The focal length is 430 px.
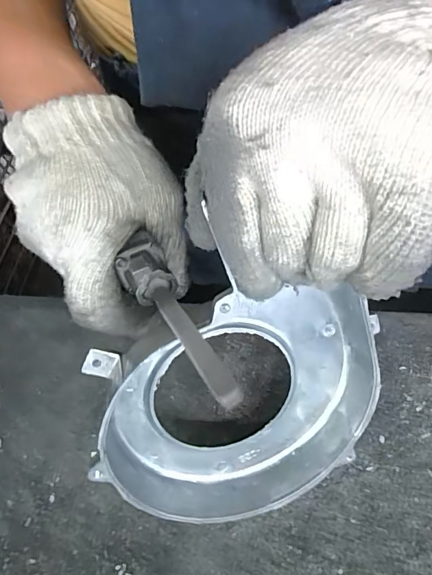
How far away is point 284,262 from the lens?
0.569 ft

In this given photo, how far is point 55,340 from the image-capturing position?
0.339 meters

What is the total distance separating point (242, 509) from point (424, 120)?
0.236 m

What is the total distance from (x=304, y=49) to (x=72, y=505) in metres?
0.295

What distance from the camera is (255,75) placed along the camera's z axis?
0.152 meters

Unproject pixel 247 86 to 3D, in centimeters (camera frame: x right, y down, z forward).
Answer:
(1.2, -7.2, 15.1)

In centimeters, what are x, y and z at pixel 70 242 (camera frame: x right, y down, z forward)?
(-7.4, -2.4, 22.9)

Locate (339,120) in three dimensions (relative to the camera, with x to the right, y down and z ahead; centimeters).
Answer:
(4.0, -5.3, 13.3)

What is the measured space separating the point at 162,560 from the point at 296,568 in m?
0.083

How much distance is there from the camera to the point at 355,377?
10.16 inches

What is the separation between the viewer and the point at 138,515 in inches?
11.14

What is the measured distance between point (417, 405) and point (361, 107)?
0.750 ft

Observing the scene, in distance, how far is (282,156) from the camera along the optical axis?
146 millimetres

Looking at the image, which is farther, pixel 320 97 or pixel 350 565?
pixel 350 565

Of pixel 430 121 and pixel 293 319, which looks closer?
pixel 430 121

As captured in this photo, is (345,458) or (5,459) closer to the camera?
(345,458)

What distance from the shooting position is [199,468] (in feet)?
0.892

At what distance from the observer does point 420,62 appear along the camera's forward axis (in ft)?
0.446

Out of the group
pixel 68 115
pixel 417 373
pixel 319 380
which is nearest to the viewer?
pixel 68 115

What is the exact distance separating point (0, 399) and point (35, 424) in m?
0.033

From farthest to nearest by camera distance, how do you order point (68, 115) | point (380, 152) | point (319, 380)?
point (319, 380), point (68, 115), point (380, 152)

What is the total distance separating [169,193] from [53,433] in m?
0.186

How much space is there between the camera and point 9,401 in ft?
1.046
